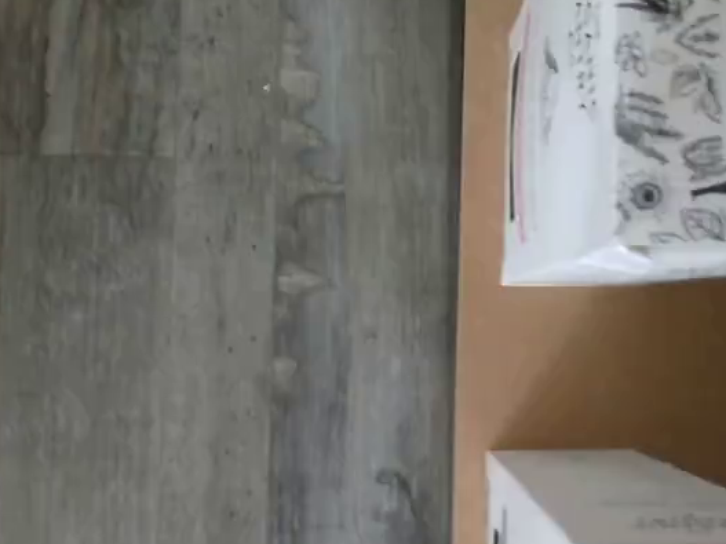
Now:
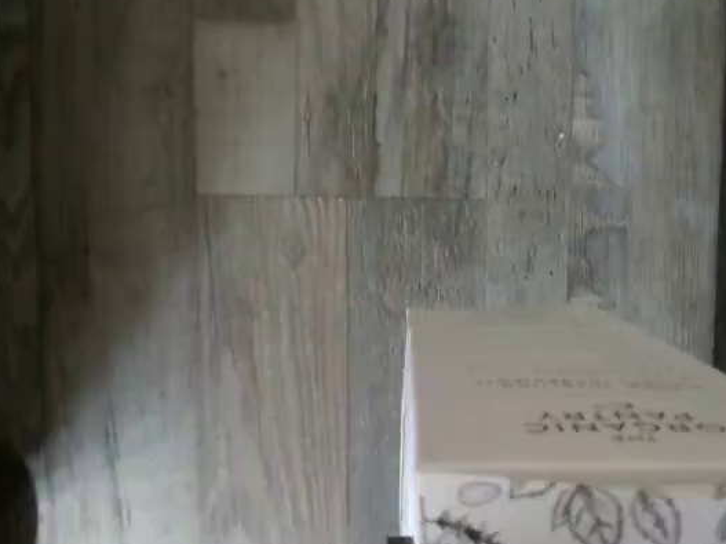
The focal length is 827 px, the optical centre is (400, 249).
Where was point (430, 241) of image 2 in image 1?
[106, 207]
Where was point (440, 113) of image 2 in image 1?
[123, 59]
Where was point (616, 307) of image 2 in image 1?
[334, 289]
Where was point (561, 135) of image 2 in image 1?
[266, 87]
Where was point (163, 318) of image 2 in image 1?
out of view
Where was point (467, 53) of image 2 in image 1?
out of view
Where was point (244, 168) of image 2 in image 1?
out of view
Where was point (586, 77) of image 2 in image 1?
[295, 24]
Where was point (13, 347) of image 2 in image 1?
out of view
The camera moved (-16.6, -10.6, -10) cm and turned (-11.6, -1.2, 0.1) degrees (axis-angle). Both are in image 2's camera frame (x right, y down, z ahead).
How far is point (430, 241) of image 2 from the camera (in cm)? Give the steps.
Same point in image 1: (106, 207)
Lens distortion: small
With the camera's turn undone = (106, 207) rotated by (11.6, 1.2, -0.1) degrees = (116, 36)
Parallax in x = 116 - 430 = -314 px
Pixels from centre = 116 - 400 = -284 px
Depth = (focal length * move right - pixels from centre * move ahead) / parallax = (827 * (-16.6) - (-284) * (-10)) / (-314) = (-13728.2 - 2840) / (-314) = -16568.2 / (-314) = 52.8 cm
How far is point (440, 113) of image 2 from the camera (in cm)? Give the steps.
Same point in image 1: (123, 59)
Lens distortion: small
With the camera's turn undone = (123, 59) rotated by (11.6, 1.2, -0.1) degrees = (123, -126)
Parallax in x = 123 - 440 = -317 px
Pixels from centre = 123 - 400 = -277 px
Depth = (focal length * move right - pixels from centre * move ahead) / parallax = (827 * (-16.6) - (-277) * (-10)) / (-317) = (-13728.2 - 2770) / (-317) = -16498.2 / (-317) = 52.0 cm
